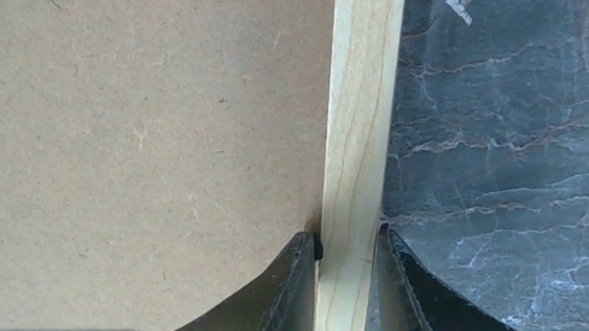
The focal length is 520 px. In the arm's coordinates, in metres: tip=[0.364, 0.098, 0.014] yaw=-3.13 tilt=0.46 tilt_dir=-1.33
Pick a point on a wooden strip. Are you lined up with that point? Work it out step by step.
Wooden strip: at (374, 23)
Where the gripper would land: (346, 240)
Gap right in the image ≈ 0.007 m
Gap up in the image ≈ 0.061 m
Image right, in the arm's axes = (cos(yaw), sin(yaw)) = (cos(-3.13), sin(-3.13)) = (-1.000, -0.012)
Image up, in the arm's axes = (-sin(yaw), cos(yaw)) = (0.012, -1.000)
Move = gap right × image right + gap up × image up = 0.007 × (-1.000, -0.012) + 0.061 × (0.012, -1.000) = (-0.006, -0.061) m
New position = tip + move = (0.364, 0.098) + (-0.006, -0.061) = (0.358, 0.037) m
Distance to move = √((-0.006)² + (-0.061)²) = 0.061 m
Lined up (within 0.02 m)? 0.061 ≥ 0.02, so no
